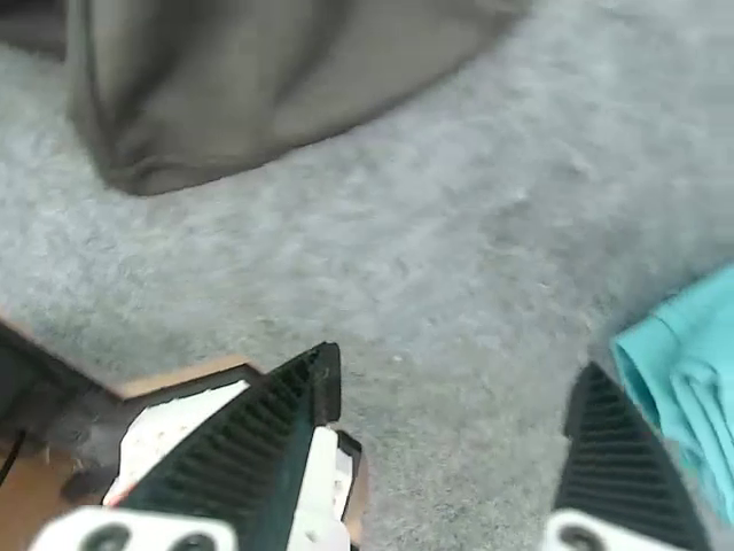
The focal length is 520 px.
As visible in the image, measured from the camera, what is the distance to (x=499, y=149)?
19.5 cm

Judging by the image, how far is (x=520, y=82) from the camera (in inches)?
7.35

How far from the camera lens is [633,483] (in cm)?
8.4

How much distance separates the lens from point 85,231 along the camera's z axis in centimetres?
20.2

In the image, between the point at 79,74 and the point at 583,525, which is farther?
the point at 79,74

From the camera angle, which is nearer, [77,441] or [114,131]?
[114,131]

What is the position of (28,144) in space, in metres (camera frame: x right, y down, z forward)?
(-0.128, -0.048, 0.189)

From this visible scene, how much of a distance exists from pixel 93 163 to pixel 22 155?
0.03 meters

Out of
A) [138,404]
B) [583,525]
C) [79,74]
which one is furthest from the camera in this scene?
[138,404]

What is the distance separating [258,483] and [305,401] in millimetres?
29

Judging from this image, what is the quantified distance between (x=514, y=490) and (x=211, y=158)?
208mm

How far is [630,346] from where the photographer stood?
209mm

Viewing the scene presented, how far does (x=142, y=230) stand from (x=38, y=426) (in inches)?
4.31

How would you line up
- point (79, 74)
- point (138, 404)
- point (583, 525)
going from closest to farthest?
point (583, 525) < point (79, 74) < point (138, 404)

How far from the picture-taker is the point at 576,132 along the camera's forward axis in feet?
0.63

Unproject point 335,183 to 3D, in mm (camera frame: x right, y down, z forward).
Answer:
(-16, -35, 197)

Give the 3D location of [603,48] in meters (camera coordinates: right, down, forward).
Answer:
(0.080, -0.080, 0.183)

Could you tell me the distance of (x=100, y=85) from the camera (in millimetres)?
182

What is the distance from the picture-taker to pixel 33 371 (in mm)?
218

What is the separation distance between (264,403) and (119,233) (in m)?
0.13

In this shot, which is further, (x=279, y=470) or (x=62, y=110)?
(x=62, y=110)

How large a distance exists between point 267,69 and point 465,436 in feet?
0.59

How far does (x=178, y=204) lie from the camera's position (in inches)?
7.82
